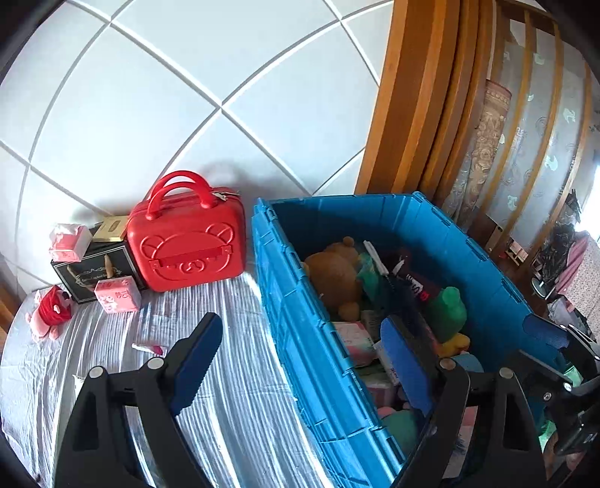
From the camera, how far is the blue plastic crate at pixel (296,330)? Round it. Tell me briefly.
The range from the camera to the blue plastic crate at pixel (296,330) is 24 centimeters.
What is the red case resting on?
It is on a shiny, silvery, wrinkled covering.
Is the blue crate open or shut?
The blue crate is open.
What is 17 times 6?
102
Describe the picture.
A gripper reaches over a blue crate of plush toys and other items, beside a red case, a dark box and small pink packs near a tiled wall.
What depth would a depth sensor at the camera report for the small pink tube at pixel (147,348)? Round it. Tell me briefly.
The distance between the lens and the small pink tube at pixel (147,348) is 43 centimeters.
